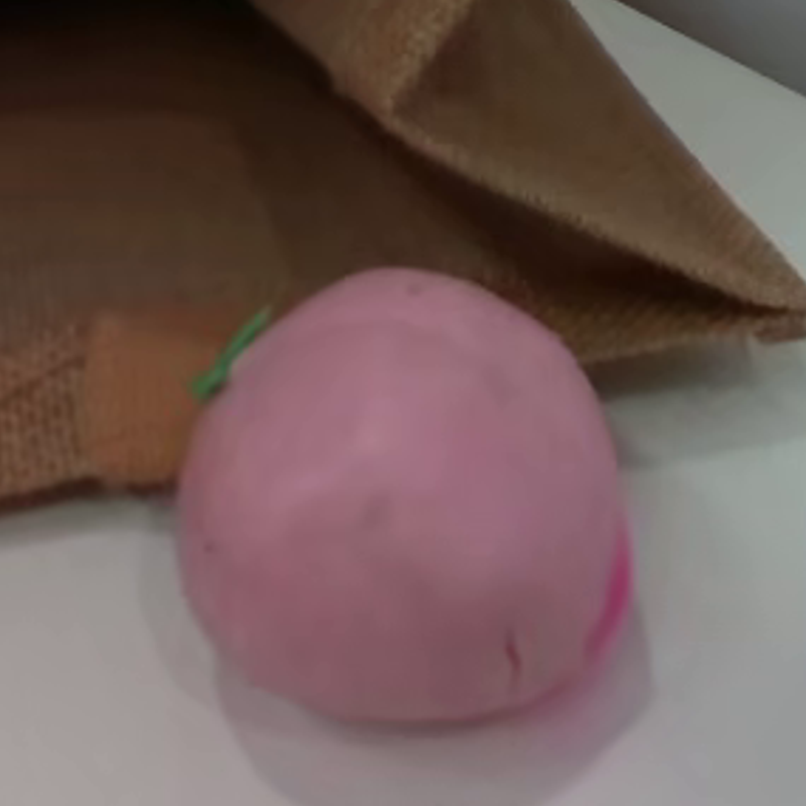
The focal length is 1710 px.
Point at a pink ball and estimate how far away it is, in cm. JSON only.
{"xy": [403, 518], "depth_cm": 21.3}
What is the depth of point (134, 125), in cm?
35.1
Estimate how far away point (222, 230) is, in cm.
31.8
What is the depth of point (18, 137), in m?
0.347
